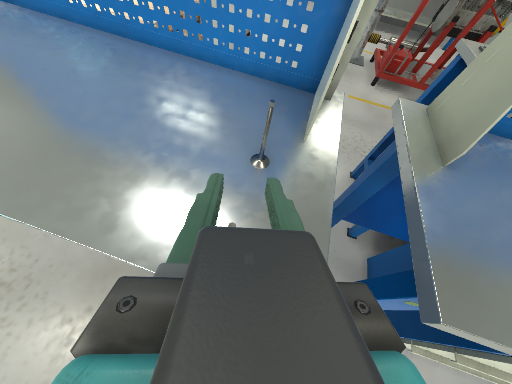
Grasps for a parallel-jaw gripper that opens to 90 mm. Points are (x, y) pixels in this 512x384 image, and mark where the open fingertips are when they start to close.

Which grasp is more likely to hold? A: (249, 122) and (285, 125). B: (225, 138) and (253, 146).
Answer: A

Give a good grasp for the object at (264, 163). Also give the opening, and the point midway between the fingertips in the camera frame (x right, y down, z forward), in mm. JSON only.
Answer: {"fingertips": [[257, 121], [278, 126]], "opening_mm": 27, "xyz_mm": [15, -84, 235]}

